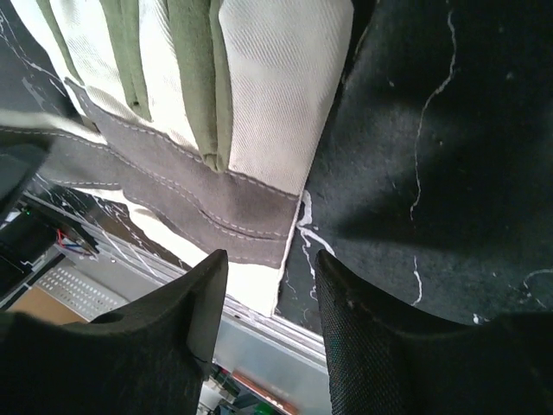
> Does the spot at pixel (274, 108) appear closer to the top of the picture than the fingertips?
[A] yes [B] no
[A]
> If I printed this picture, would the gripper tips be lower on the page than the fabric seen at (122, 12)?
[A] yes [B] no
[A]
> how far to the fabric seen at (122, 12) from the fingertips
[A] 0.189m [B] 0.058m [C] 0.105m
[C]
